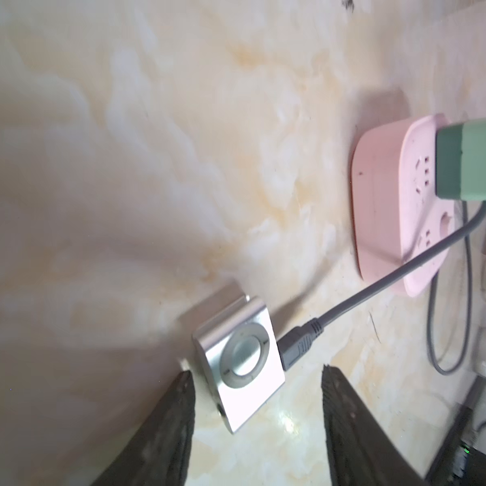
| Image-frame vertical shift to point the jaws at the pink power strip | up |
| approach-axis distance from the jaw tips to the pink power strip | 7 cm |
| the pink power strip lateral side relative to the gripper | right |
